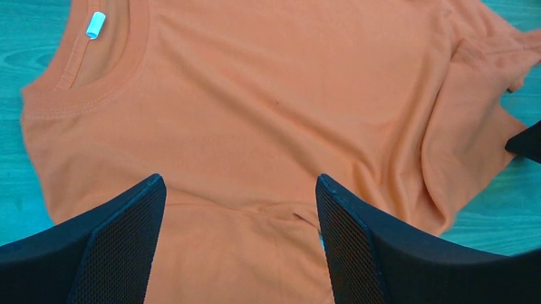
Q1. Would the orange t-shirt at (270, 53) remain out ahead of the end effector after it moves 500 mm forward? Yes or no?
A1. No.

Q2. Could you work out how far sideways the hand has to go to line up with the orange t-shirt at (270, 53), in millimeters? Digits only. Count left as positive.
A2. -25

